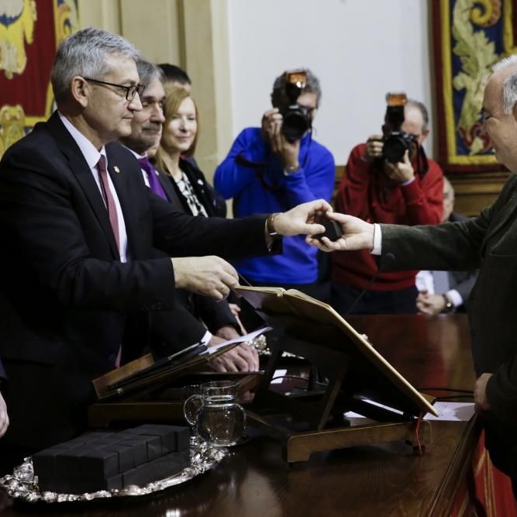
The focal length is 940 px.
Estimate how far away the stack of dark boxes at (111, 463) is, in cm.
154.7
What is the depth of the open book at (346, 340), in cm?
180.6
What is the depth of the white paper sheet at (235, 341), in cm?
210.0
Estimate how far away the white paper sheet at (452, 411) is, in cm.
210.4
